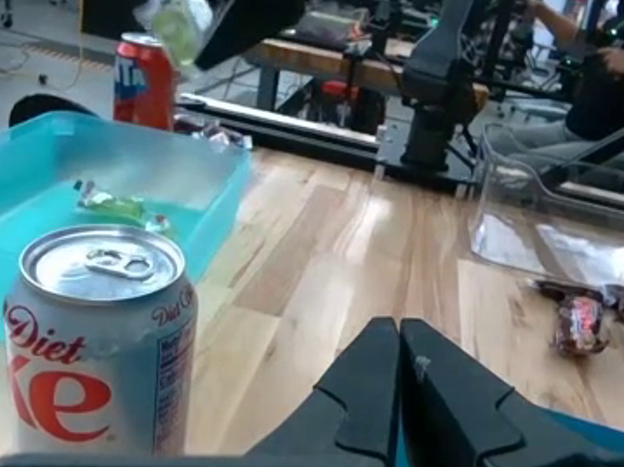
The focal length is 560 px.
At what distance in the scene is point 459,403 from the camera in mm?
69

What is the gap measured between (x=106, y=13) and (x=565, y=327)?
5.545 m

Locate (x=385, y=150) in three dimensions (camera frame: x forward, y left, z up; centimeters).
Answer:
(75.9, -10.0, 11.2)

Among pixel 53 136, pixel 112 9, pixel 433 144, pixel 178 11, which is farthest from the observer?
pixel 112 9

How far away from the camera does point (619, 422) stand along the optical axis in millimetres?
354

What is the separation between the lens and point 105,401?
194 millimetres

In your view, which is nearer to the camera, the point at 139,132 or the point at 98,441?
the point at 98,441

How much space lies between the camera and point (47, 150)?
52.6 cm

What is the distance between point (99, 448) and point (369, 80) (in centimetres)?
161.8

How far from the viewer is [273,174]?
0.675 metres

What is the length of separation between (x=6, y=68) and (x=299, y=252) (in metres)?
4.335

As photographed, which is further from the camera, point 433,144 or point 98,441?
point 433,144

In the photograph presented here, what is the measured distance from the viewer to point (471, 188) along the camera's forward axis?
2.350 ft

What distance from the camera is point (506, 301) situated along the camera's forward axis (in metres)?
0.482

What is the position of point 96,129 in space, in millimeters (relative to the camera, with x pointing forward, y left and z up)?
(535, 197, 96)

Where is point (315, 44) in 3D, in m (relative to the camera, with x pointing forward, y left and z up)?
(1.853, -0.015, 0.616)

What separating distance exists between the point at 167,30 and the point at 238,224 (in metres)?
0.180

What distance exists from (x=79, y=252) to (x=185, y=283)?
0.039 metres

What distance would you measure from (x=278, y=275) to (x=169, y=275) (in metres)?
0.261

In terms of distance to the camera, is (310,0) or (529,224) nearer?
(310,0)

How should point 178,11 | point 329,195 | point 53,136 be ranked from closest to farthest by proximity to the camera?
point 178,11, point 53,136, point 329,195

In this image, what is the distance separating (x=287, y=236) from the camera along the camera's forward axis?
53.0 cm

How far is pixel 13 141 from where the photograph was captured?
18.81 inches
